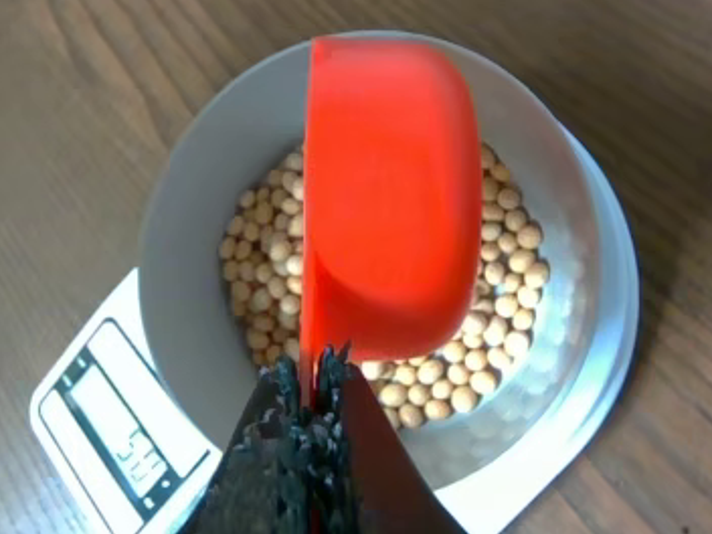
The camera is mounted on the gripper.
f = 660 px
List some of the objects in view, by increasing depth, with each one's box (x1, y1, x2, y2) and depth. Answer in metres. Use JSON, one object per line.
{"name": "chickpea", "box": [469, 370, 498, 394], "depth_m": 0.181}
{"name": "chickpea", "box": [449, 384, 477, 413], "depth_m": 0.181}
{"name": "chickpea", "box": [417, 358, 445, 386], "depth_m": 0.186}
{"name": "gray bowl", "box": [140, 32, 601, 490], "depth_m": 0.192}

